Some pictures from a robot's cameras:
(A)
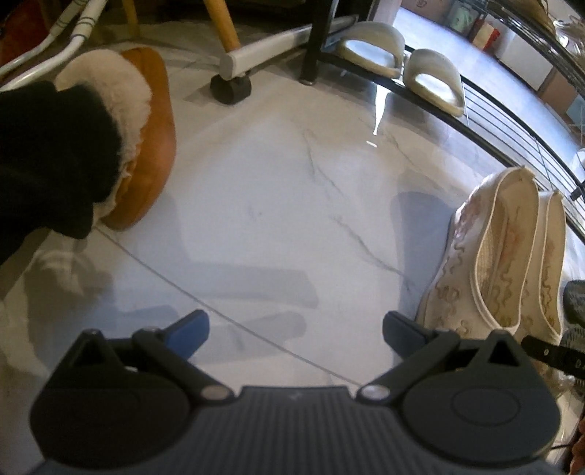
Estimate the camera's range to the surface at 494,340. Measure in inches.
2.8 inches
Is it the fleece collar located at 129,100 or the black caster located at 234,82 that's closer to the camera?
the fleece collar
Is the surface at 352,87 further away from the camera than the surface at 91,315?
yes
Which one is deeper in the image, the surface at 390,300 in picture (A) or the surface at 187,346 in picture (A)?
the surface at 390,300 in picture (A)
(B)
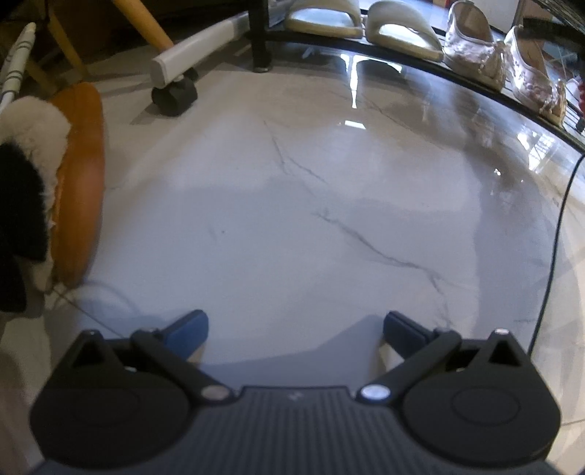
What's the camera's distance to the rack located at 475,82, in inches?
9.1 inches
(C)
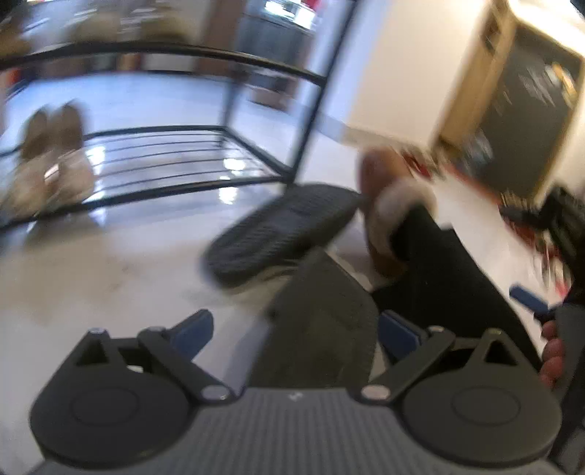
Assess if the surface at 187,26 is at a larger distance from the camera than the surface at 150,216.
no
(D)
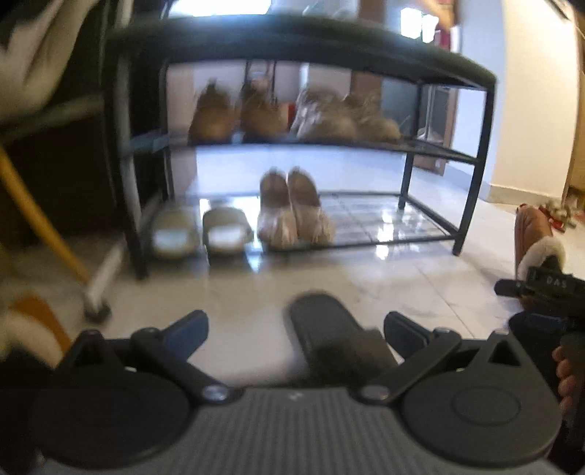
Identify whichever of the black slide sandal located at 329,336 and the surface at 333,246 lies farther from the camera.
the surface at 333,246
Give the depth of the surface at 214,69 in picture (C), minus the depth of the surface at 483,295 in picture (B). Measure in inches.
80.8 inches
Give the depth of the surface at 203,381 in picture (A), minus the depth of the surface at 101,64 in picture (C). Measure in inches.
-65.4 inches
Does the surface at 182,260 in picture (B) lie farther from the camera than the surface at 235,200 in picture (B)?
no
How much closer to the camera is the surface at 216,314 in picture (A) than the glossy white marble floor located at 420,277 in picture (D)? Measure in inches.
14.2 inches
